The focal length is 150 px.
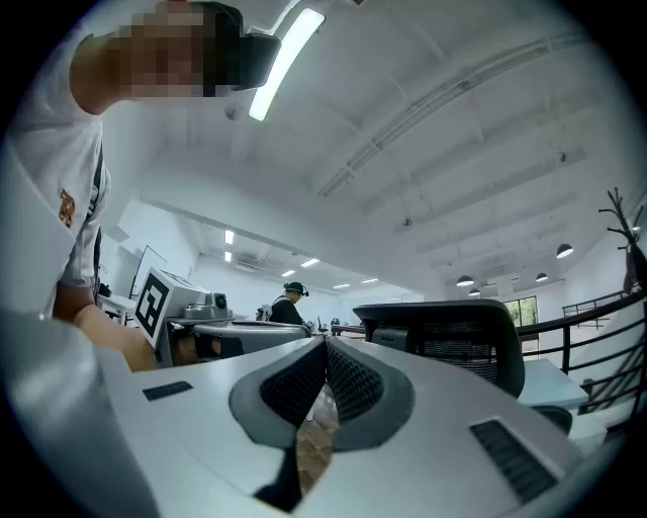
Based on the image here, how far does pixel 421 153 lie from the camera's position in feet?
8.200

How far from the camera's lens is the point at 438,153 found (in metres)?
2.388
